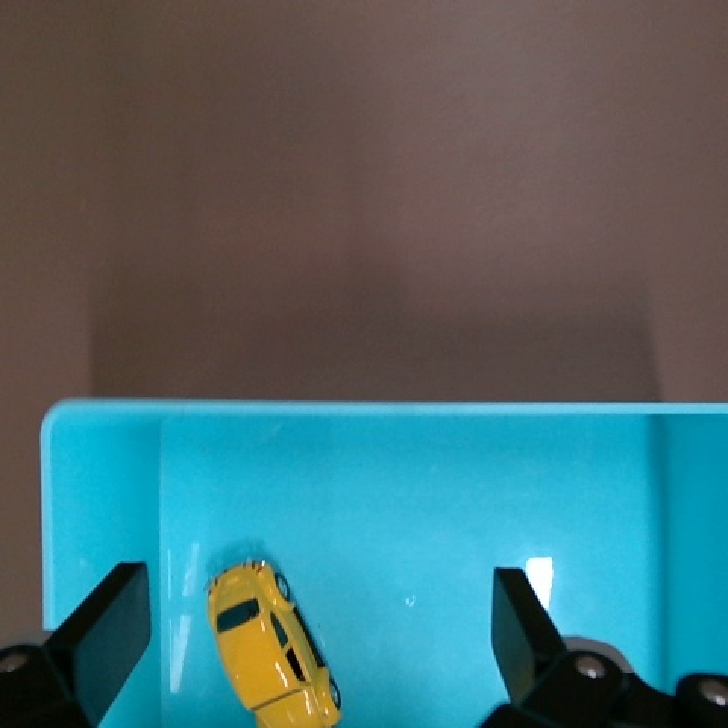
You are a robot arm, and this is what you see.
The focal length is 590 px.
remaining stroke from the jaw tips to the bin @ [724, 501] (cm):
11.1
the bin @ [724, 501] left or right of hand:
right
